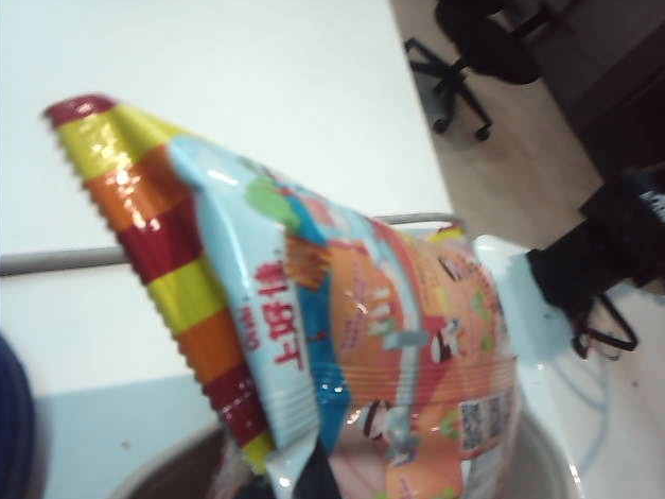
- What is the depth separation between point [423, 261] and point [572, 333], the farther of the two?
A: 145 mm B: 284 mm C: 554 mm
- B
- What's the depth to point [534, 42]?
A: 1783 mm B: 3729 mm
- B
- Depth reading at point [609, 116]?
A: 5211 mm B: 7835 mm C: 3466 mm
- C
- Find the distance between point [557, 268] and the camera.
A: 219 mm B: 416 mm
- B
- Compute the depth of point [250, 46] in camera coordinates.
A: 393 mm B: 737 mm
- A
- Is point [503, 393] less than 300 mm from the camera?
A: No B: Yes
- B
